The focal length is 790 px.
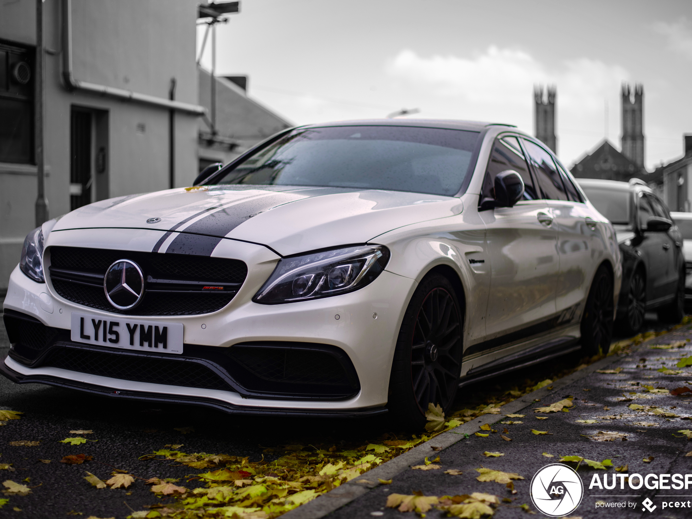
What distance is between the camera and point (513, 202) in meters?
4.66

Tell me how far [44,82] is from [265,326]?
1007 centimetres

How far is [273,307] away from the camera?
3319 mm

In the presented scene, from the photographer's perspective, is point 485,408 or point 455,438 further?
point 485,408

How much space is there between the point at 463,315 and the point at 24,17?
10731 mm

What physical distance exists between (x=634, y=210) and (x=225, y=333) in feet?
21.2

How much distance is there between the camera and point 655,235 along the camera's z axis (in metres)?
8.75

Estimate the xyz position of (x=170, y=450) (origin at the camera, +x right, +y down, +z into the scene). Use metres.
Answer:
(-0.77, 0.85, 3.49)

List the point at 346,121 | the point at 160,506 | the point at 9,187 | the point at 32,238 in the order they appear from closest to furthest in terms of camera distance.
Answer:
the point at 160,506 < the point at 32,238 < the point at 346,121 < the point at 9,187

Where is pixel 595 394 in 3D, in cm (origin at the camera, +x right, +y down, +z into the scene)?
(154, 83, 489)

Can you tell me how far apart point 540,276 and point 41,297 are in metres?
3.04

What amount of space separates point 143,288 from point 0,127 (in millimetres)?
10072

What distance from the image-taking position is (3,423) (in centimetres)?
376

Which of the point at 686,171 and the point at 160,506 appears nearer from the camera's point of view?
the point at 160,506

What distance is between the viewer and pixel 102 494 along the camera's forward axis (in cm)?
292

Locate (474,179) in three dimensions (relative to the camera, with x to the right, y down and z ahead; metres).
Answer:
(0.75, -0.47, 4.62)

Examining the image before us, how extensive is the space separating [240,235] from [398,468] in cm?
119

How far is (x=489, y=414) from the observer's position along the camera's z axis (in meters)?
4.20

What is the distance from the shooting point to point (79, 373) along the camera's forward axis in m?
3.65

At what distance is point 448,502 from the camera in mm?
2795

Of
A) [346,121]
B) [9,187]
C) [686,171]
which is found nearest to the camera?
[346,121]

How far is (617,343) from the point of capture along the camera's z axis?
25.1 ft

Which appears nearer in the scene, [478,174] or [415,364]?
[415,364]
